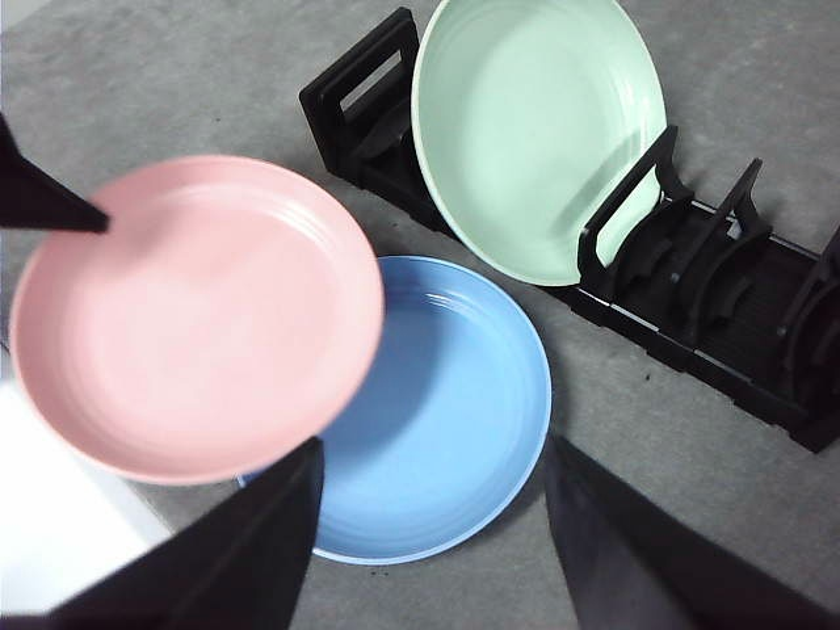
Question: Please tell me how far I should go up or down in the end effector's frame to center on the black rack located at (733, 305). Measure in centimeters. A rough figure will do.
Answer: 6 cm down.

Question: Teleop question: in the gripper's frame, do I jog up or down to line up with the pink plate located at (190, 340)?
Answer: Down.

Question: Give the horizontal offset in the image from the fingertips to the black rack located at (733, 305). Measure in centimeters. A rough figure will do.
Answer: 19 cm to the right.

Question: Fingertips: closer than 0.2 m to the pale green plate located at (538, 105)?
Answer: No.

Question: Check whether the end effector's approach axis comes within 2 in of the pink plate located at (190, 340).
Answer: No.

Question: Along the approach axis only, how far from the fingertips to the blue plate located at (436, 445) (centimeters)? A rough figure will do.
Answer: 20 cm.

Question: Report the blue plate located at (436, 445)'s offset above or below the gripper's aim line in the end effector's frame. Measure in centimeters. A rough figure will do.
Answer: 13 cm down.

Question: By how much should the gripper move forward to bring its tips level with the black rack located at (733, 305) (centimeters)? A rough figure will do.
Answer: 24 cm.

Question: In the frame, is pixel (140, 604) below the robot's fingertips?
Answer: Yes.

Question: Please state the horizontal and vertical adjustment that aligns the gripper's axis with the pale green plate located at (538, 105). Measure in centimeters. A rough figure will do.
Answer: 7 cm to the right, then 6 cm up.

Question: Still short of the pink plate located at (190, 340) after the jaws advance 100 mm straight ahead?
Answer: Yes.

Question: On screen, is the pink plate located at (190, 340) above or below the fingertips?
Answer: Above.

